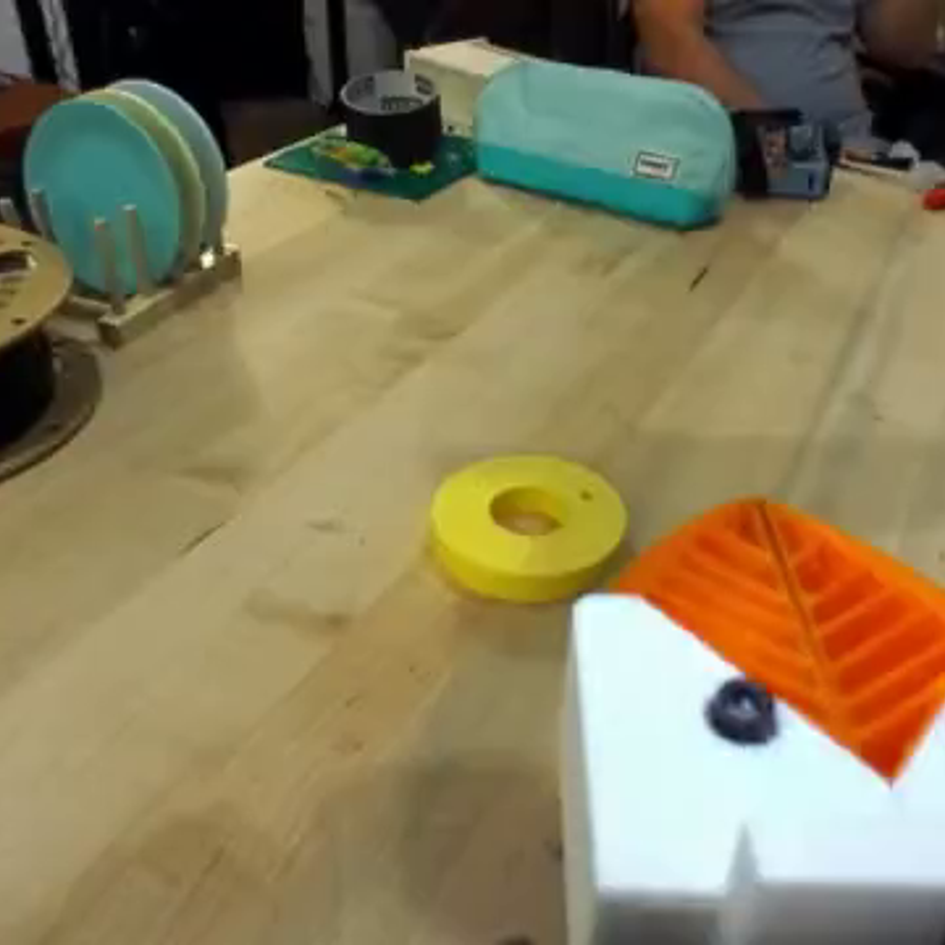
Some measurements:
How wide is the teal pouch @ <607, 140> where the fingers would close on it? about 10.2cm
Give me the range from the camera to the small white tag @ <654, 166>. about 74.8cm
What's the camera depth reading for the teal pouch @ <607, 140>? about 76.1cm
